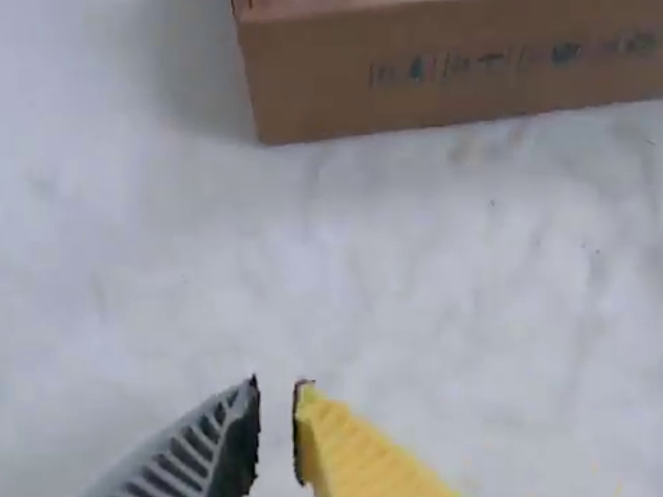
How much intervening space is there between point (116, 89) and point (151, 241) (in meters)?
0.063

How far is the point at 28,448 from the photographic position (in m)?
0.163

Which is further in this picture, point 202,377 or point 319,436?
point 202,377

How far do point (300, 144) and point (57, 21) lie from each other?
10.8cm

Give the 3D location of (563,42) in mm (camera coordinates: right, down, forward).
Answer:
(68, -61, 192)

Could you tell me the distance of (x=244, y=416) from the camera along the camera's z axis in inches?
4.49

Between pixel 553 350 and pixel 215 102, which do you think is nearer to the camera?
pixel 553 350

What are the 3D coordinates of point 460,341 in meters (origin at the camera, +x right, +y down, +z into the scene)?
(0.036, 0.026, 0.177)

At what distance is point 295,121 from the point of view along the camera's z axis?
19.9 cm

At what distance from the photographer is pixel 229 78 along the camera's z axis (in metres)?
0.221

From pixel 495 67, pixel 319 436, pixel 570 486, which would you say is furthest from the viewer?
pixel 495 67

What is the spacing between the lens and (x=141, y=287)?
0.184m

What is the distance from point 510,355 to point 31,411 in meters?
0.132

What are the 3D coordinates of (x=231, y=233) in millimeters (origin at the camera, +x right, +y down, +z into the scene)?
(-31, -5, 193)

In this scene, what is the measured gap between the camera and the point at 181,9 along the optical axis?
0.776 feet

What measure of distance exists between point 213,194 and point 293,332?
5.3 cm

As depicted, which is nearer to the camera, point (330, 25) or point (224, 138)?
point (330, 25)

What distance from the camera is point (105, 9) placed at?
0.237 m

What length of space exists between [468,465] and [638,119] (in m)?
0.128

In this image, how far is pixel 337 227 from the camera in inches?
7.61

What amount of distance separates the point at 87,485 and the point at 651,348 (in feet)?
0.511

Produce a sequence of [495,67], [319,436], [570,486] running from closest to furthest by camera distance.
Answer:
[319,436], [570,486], [495,67]

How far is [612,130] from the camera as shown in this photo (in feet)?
0.691
